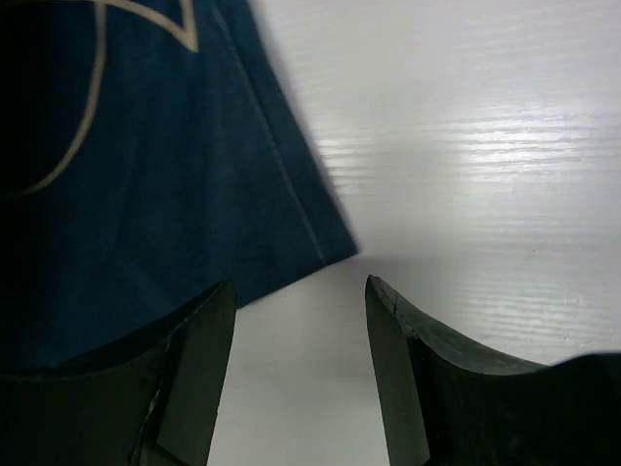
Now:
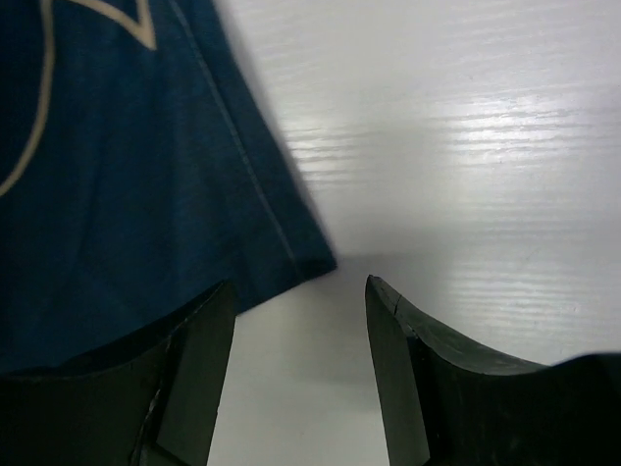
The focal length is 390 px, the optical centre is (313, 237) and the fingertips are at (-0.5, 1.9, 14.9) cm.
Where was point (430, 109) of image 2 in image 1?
[444, 112]
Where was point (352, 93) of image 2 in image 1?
[373, 97]
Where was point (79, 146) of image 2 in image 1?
[124, 139]
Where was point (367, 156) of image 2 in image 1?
[386, 154]
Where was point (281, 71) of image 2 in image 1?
[311, 75]
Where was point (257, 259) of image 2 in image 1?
[283, 245]
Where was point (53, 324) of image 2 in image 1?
[90, 304]
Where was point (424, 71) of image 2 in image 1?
[440, 77]
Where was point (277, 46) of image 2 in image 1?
[307, 53]
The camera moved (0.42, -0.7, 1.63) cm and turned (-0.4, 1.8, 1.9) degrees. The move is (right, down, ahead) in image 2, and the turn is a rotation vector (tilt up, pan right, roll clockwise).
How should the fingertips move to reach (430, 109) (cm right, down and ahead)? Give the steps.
Match in image 1: (444, 112)
Lens distortion: small
Corrected for the turn = (444, 112) rotated by (0.4, -1.8, -1.9) degrees = (427, 106)
Parallax in x = 427 − 430 = -3 px, too small to triangulate
Depth ≈ 15.0 cm
Right of the camera = (x − centre x) × depth / focal length = (430 − 313) × 15.0 / 390 = 4.5 cm
Down from the camera = (y − centre y) × depth / focal length = (109 − 237) × 15.0 / 390 = -4.9 cm
From the fingertips = (right, down, depth) − fingertips = (4.5, -4.9, 15.0) − (-0.5, 1.9, 14.9) = (5.0, -6.8, 0.1) cm
Would the fingertips close on that exact spot? no
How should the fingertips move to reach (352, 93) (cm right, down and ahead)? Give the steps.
Match in image 1: (373, 97)
Lens distortion: small
Corrected for the turn = (373, 97) rotated by (0.4, -1.8, -1.9) degrees = (356, 93)
Parallax in x = 356 − 352 = 4 px, too small to triangulate
Depth ≈ 15.5 cm
Right of the camera = (x − centre x) × depth / focal length = (352 − 313) × 15.5 / 390 = 1.6 cm
Down from the camera = (y − centre y) × depth / focal length = (93 − 237) × 15.5 / 390 = -5.7 cm
From the fingertips = (right, down, depth) − fingertips = (1.6, -5.7, 15.5) − (-0.5, 1.9, 14.9) = (2.1, -7.6, 0.6) cm
Would the fingertips close on that exact spot? no
